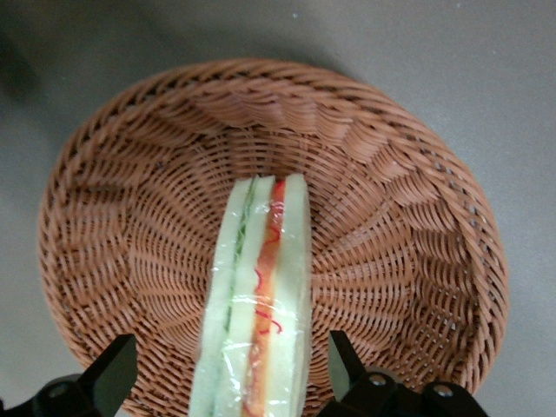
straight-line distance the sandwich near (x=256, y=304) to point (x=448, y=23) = 189 mm
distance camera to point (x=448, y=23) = 191 mm
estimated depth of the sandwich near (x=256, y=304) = 169 mm
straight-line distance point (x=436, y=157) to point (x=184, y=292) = 202 mm
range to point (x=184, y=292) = 263 mm
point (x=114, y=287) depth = 264 mm
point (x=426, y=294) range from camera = 227 mm
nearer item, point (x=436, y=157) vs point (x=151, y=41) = point (x=436, y=157)
